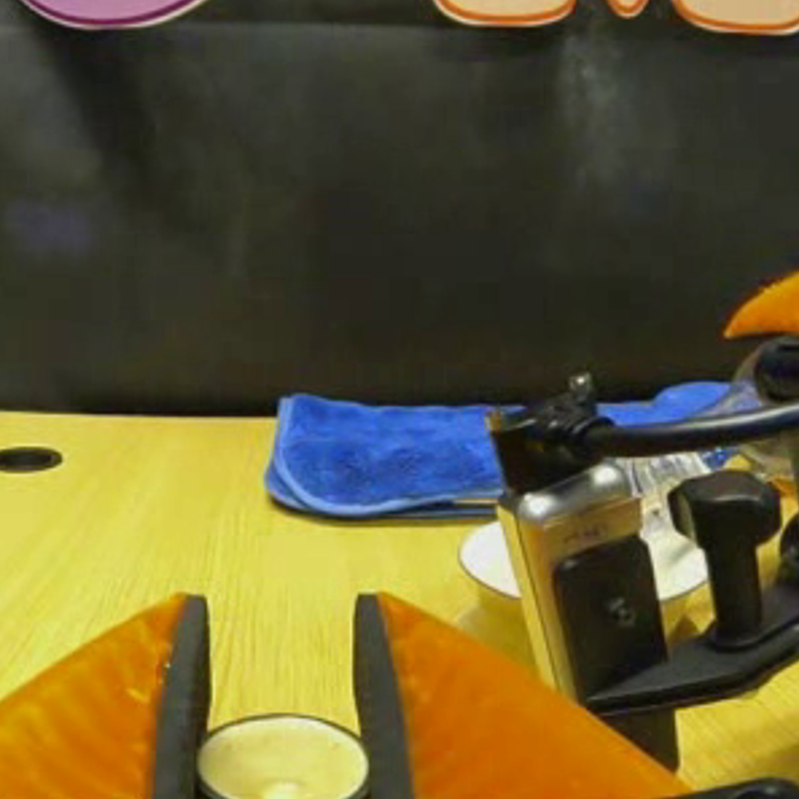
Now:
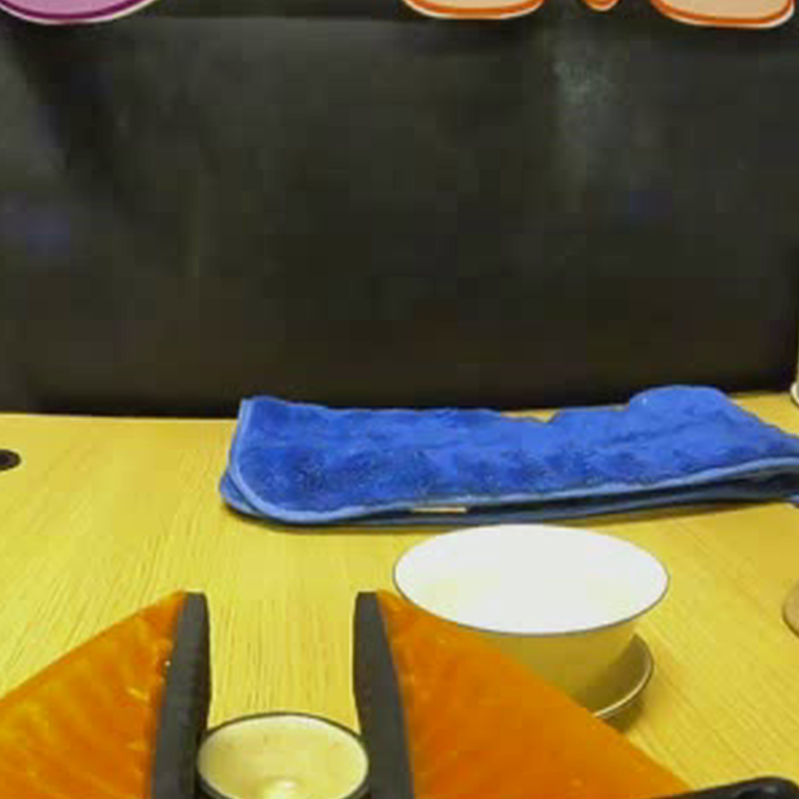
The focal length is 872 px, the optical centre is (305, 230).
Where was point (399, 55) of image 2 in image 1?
[432, 60]
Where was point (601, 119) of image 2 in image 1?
[627, 123]
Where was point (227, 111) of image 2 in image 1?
[265, 115]
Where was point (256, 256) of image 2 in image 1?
[294, 257]
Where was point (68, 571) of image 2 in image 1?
[121, 567]
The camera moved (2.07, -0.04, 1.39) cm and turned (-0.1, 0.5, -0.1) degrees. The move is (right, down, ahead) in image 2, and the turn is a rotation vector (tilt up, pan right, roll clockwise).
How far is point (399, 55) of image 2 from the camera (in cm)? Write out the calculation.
In image 1: (432, 60)
Lens distortion: too large to triangulate
Estimated depth ~ 60.3 cm
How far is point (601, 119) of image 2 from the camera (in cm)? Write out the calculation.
In image 1: (627, 123)
Lens distortion: too large to triangulate
Estimated depth ~ 61.1 cm
